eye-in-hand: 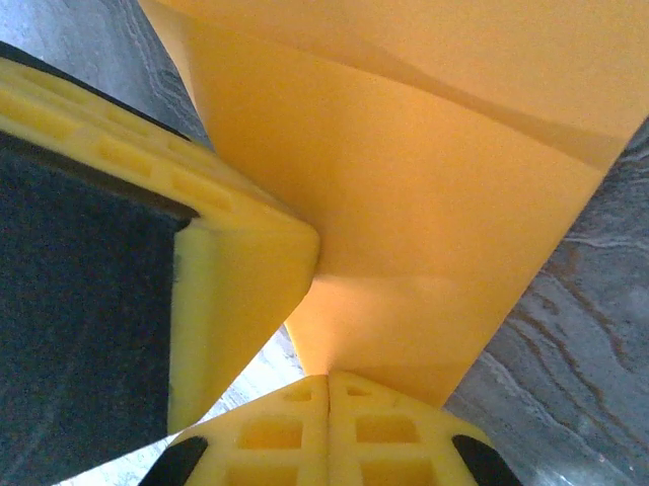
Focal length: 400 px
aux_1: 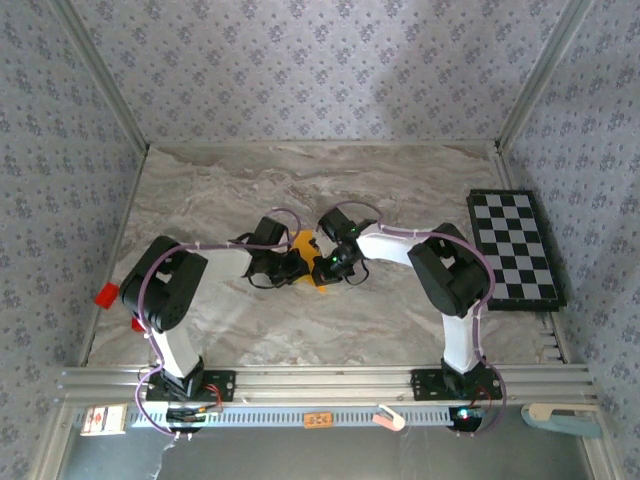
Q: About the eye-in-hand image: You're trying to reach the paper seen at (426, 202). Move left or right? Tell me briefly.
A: Right, judging by the image.
